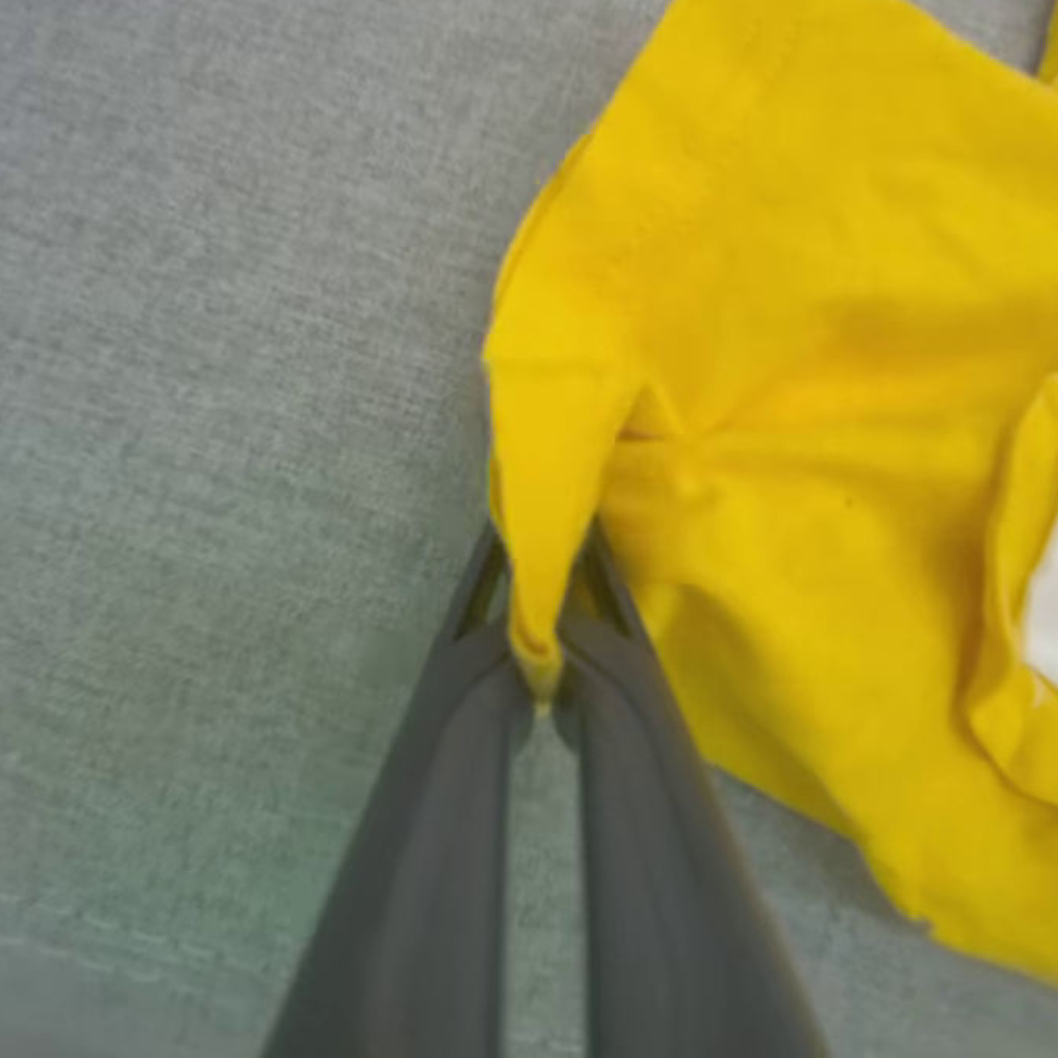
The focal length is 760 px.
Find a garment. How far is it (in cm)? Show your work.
Position in the image: (871, 272)
Opposite edges: (998, 66), (998, 960)
Span in the image = 960 - 66 = 894 px
Actual span ≈ 13.6 cm
Distance = focal length * actual span / span in the image = 760 * 13.6 / 894 = 11.6 cm
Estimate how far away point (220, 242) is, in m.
0.110
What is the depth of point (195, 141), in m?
0.113
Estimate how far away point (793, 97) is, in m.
0.117
